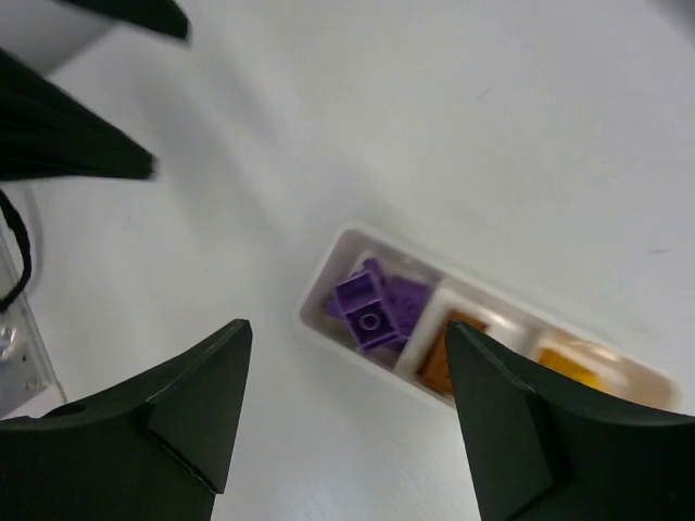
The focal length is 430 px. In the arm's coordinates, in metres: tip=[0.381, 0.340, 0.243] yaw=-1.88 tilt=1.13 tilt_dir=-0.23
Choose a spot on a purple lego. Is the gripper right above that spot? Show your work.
Purple lego: pixel (406, 293)
Spot straight below the gripper: (393, 359)
Offset right in the image ~ 0.014 m
Offset up in the image ~ 0.055 m
Image right, in the arm's axes = (cos(yaw), sin(yaw)) = (cos(-1.88), sin(-1.88)) = (-0.304, -0.953)
Image up, in the arm's axes = (-sin(yaw), cos(yaw)) = (0.953, -0.304)
Move = offset right * image right + offset up * image up = 0.014 * (-0.304, -0.953) + 0.055 * (0.953, -0.304) = (0.048, -0.030) m
New position = tip + move = (0.381, 0.340) + (0.048, -0.030) = (0.429, 0.310) m
Distance to move = sqrt(0.048**2 + (-0.030)**2) = 0.057 m
Lined up (within 0.02 m)? 0.057 >= 0.02, so no
